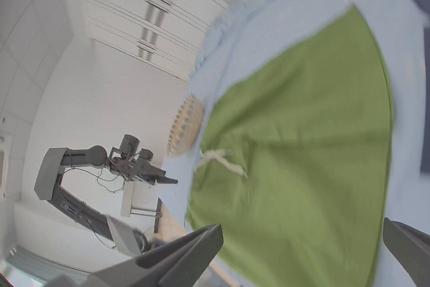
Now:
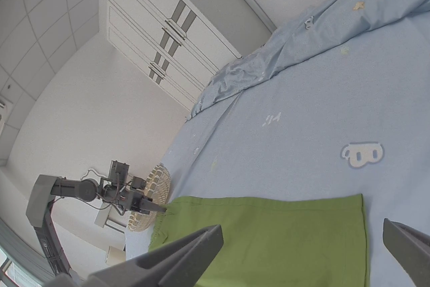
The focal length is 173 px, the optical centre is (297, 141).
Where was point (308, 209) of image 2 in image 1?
[327, 23]
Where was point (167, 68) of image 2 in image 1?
[157, 41]
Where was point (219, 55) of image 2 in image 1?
[209, 12]
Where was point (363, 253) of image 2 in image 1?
[361, 19]
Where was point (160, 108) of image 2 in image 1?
[157, 85]
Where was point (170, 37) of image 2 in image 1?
[155, 7]
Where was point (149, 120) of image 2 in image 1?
[149, 99]
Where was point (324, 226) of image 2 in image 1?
[338, 22]
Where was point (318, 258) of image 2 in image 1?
[339, 32]
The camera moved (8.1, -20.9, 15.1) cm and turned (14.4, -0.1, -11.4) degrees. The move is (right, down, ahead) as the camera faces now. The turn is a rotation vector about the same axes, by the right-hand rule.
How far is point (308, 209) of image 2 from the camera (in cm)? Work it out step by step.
In image 1: (327, 23)
Lens distortion: too large to triangulate
Estimated depth ≈ 18.7 cm
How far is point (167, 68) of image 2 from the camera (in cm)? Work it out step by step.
In image 1: (157, 41)
Lens distortion: too large to triangulate
Estimated depth ≈ 153.6 cm
